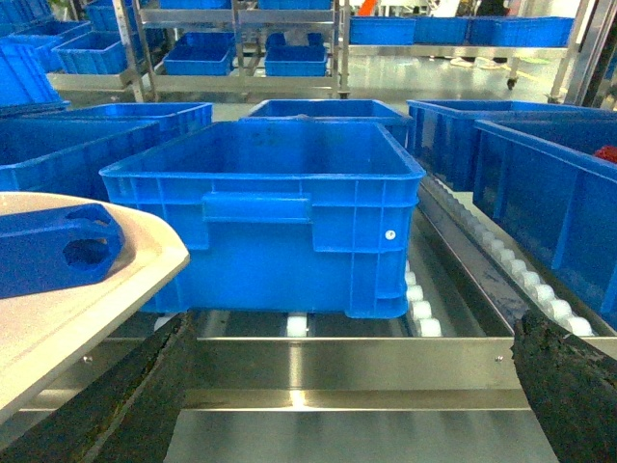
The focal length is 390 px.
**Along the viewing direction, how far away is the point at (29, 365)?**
Roughly 19.1 centimeters

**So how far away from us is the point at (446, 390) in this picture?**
Roughly 41.3 centimeters

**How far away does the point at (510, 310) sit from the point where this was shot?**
Roughly 41.9 centimeters

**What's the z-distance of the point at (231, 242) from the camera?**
Roughly 39.5 centimeters

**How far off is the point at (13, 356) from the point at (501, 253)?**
Roughly 61.8 centimeters

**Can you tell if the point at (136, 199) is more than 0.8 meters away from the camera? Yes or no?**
No

